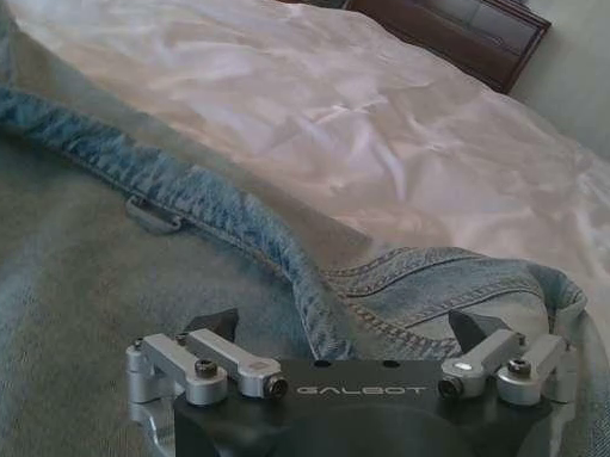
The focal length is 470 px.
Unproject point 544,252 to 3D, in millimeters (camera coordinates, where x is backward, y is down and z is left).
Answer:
(-508, 26, -267)

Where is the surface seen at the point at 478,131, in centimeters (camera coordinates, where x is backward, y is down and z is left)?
(-87.2, -18.5, -33.1)

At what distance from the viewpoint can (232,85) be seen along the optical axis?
0.565 m

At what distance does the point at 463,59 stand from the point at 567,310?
273.2cm

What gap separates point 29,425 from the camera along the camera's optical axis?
0.633ft

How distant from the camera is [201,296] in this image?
0.280 m

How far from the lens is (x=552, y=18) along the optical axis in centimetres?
280.7

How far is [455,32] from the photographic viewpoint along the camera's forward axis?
8.765 feet

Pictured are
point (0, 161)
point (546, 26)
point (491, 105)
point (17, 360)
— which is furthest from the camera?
point (546, 26)

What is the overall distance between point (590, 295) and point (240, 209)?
0.381 metres

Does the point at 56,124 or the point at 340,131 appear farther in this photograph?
the point at 340,131

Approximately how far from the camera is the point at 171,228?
307mm

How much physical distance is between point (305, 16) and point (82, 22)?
66.1 cm

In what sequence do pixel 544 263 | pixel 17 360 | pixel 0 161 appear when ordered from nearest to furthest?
pixel 17 360 < pixel 0 161 < pixel 544 263

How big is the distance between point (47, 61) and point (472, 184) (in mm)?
479

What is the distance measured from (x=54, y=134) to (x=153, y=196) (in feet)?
0.253

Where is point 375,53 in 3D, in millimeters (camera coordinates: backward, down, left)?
(-1126, -433, -174)

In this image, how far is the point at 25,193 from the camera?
28.9 cm

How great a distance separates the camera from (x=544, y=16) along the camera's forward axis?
9.254 ft

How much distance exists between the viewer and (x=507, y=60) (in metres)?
2.599

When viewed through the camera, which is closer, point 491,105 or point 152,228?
point 152,228

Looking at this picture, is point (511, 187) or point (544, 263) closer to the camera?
point (544, 263)

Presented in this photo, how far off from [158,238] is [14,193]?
0.287 feet
